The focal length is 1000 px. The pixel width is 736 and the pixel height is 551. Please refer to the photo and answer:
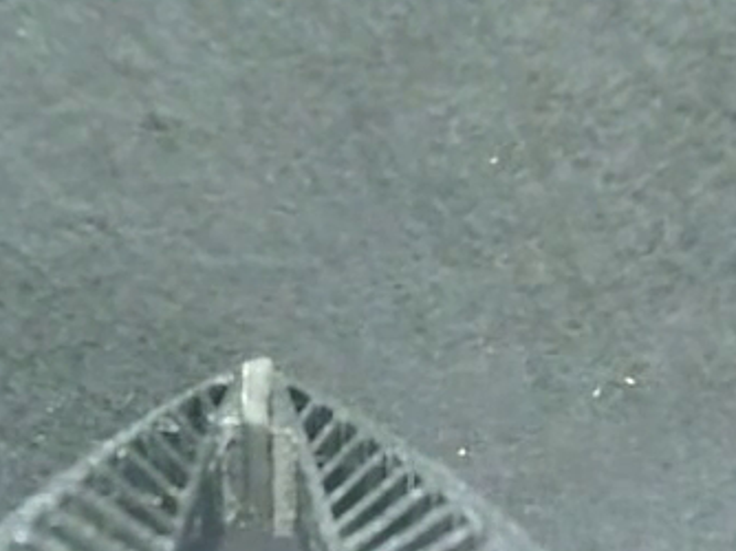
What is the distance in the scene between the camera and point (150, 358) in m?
0.127

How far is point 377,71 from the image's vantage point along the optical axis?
0.125 metres

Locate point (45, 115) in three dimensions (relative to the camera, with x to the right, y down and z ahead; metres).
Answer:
(-0.041, -0.020, 0.126)

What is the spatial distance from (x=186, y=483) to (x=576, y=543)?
51 millimetres

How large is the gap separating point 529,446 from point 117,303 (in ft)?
0.180

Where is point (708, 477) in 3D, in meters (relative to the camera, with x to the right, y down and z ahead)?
(0.042, 0.025, 0.126)

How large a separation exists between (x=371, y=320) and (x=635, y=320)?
3.3cm

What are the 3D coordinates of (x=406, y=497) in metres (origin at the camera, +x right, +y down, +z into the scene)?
(0.004, 0.022, 0.100)

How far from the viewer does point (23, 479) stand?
5.02 inches

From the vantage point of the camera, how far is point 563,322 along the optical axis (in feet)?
0.412

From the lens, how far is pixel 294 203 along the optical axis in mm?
126

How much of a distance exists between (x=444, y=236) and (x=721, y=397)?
3.9cm

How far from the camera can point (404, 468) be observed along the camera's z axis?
0.103 metres

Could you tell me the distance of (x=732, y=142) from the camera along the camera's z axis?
4.90 inches

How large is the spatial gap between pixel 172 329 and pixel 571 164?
5.4 cm

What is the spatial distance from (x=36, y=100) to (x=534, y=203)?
2.53 inches

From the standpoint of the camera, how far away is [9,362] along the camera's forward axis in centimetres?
12.7

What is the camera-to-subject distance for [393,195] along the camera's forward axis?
0.411 ft
